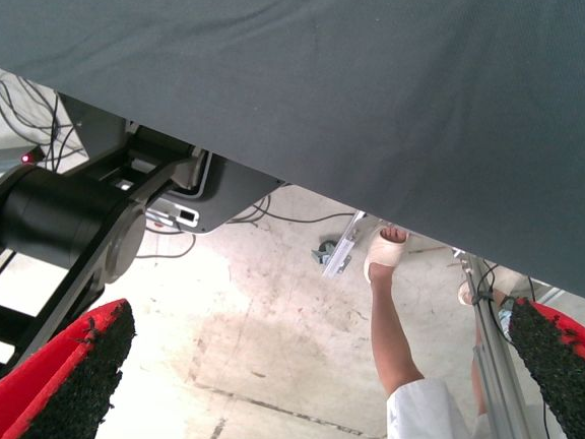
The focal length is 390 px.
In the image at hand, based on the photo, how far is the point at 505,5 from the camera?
17.6 cm

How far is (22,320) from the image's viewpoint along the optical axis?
404 millimetres

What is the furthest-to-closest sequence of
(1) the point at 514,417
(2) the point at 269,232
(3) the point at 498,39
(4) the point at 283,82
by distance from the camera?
1. (2) the point at 269,232
2. (1) the point at 514,417
3. (4) the point at 283,82
4. (3) the point at 498,39

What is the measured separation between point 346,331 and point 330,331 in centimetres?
6.1

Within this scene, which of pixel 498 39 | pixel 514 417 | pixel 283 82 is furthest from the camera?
pixel 514 417

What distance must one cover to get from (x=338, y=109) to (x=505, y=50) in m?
0.085

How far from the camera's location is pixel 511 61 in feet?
0.624

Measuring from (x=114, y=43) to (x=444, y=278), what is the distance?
1.197 m

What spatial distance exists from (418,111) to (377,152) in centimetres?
3.3

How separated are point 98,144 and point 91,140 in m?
0.015

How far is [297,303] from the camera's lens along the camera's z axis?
55.05 inches

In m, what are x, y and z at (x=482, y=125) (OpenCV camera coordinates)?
(0.103, -0.051, 0.212)

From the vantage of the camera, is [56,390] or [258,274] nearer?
[56,390]

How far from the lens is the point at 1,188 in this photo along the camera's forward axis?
0.460 meters

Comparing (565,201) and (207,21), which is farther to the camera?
(565,201)

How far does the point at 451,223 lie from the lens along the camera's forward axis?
253 millimetres

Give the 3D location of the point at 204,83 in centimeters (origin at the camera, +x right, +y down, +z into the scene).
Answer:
(-5.0, -7.7, 22.2)

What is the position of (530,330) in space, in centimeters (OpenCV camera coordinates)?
(5.5, 2.6, 9.0)

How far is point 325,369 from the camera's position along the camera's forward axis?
1.630 metres

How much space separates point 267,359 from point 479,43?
63.66 inches

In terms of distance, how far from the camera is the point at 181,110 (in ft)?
0.766

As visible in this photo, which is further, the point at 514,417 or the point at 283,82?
the point at 514,417

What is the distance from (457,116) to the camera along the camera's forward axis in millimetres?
211
